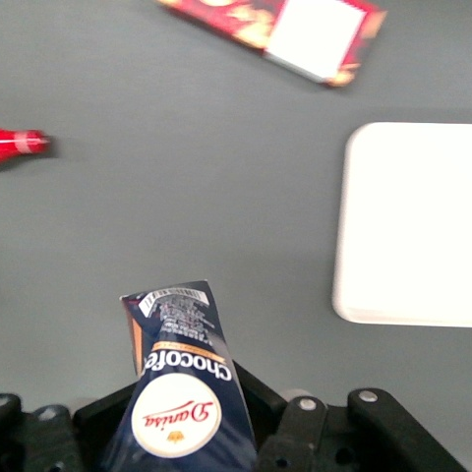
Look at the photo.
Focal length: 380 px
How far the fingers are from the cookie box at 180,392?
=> around 73mm
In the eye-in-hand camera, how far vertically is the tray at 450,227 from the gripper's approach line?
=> 25mm up
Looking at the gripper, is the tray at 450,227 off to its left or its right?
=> right
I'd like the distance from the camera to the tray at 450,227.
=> around 415mm
